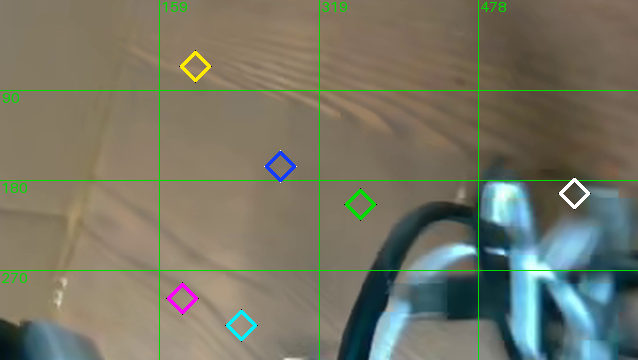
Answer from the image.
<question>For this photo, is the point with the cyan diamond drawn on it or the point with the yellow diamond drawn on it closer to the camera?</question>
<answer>Measured from the camera, the closer of the point with the cyan diamond drawn on it and the point with the yellow diamond drawn on it is the point with the cyan diamond drawn on it.</answer>
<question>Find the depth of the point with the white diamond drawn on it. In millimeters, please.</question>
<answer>The photo places the point with the white diamond drawn on it at a depth of 383 mm.</answer>
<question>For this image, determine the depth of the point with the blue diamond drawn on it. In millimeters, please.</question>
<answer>Along the camera's viewing axis, the point with the blue diamond drawn on it is 584 mm out.</answer>
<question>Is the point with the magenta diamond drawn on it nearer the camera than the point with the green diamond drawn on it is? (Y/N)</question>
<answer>N</answer>
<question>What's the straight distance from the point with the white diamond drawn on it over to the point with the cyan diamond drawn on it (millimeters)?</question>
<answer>The distance from the point with the white diamond drawn on it to the point with the cyan diamond drawn on it is 355 mm.</answer>
